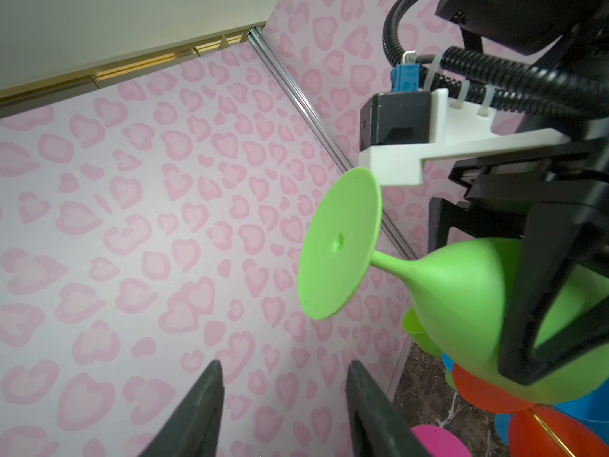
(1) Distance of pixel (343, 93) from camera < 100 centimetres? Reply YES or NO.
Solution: YES.
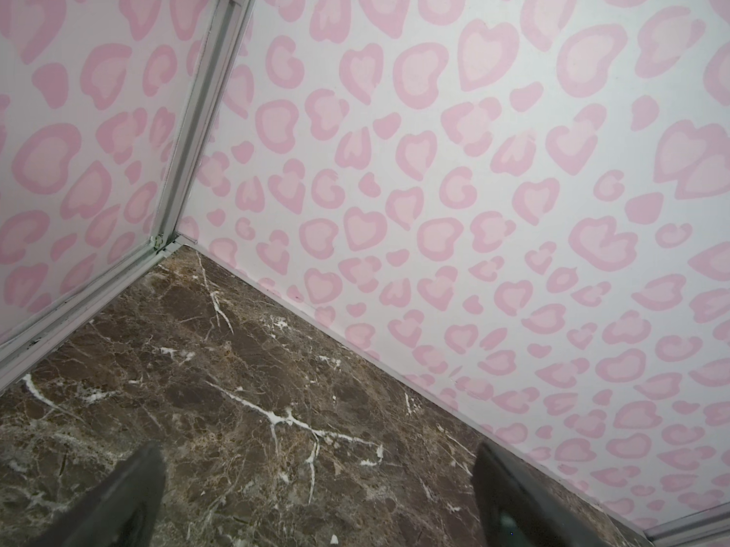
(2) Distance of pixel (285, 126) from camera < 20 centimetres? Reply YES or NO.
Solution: NO.
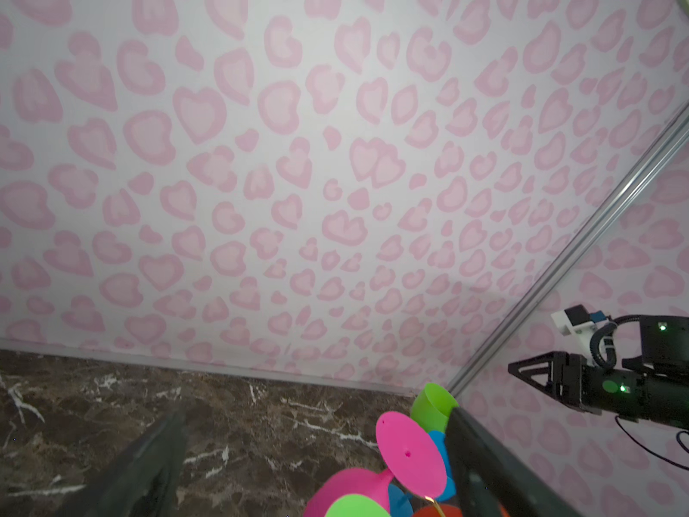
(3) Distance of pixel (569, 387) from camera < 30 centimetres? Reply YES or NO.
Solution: NO.
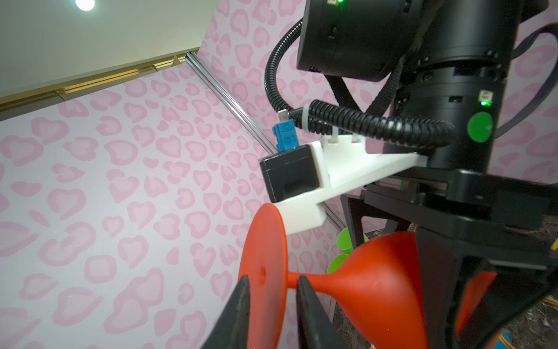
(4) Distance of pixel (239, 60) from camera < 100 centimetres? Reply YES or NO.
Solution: YES.
